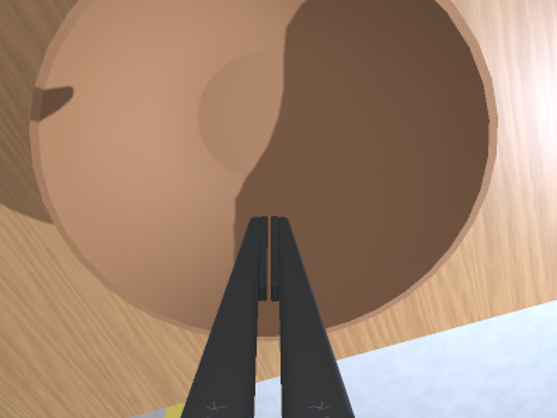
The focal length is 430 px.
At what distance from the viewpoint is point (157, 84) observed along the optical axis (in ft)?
0.61

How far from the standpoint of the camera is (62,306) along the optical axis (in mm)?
270

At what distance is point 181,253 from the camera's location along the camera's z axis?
8.26 inches

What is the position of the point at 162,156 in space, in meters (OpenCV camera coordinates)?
(-0.056, -0.026, 0.205)

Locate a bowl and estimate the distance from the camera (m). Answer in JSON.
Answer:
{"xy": [263, 119], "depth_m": 0.205}

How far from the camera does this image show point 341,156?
0.21 m

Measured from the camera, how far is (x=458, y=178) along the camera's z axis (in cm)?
17.3

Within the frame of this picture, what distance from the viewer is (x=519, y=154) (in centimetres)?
22.5

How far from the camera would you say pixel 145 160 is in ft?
0.65

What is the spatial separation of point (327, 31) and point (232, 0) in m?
0.04

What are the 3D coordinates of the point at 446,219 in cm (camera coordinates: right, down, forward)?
(6.9, 0.3, 17.9)

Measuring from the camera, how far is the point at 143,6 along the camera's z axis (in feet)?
0.48
